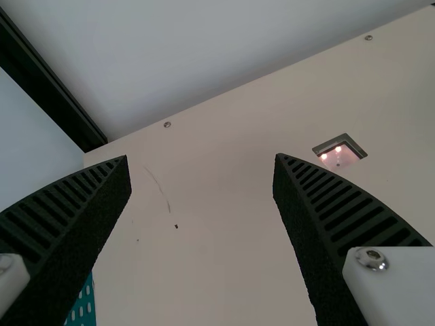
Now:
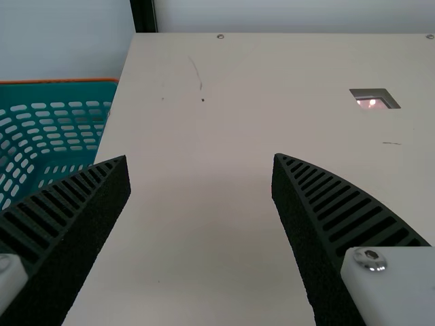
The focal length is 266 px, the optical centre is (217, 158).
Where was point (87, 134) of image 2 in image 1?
hidden
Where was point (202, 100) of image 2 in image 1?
[176, 226]
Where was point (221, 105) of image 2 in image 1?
[196, 225]
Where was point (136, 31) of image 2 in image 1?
[85, 152]
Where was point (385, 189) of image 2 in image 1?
hidden
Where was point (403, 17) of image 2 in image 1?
[335, 23]
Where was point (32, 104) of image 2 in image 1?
hidden
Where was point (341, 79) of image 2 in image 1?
[300, 137]
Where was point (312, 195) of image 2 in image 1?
on the gripper
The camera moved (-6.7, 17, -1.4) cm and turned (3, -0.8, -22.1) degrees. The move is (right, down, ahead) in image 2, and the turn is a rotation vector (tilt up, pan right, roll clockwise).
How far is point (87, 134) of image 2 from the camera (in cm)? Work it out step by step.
Match in image 1: hidden, so can't triangulate
Depth ≈ 57.3 cm
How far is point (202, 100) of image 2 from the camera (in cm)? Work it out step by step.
Match in image 1: (176, 226)
Lens distortion: small
Corrected for the turn = (176, 226) rotated by (-3, 0.8, 22.1) degrees = (154, 220)
Disparity in y = 220 - 100 = 120 px
Pixels from centre = 220 - 158 = 62 px
Depth = (focal length * move down - pixels from centre * move ahead) / disparity = (266 * 17 - 62 * (-1.4)) / 120 = (4522 - (-86.8)) / 120 = 4608.8 / 120 = 38.4 cm
